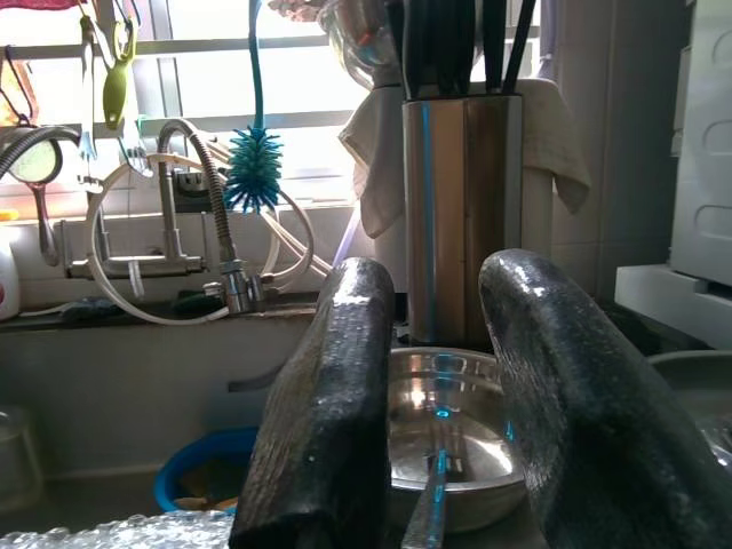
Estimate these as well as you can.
the spot at column 371, row 374 camera range: 6 centimetres.
depth at the spot at column 126, row 321: 60 centimetres.
farther object (the spot at column 321, row 269 | the spot at column 471, row 474): The spot at column 321, row 269.
more distant of the spot at column 684, row 222 / the spot at column 86, row 111: The spot at column 86, row 111.
the spot at column 321, row 269 to the spot at column 371, row 374 dist: 53 centimetres.
sensor-to-spot at column 360, row 66 distance: 51 centimetres.
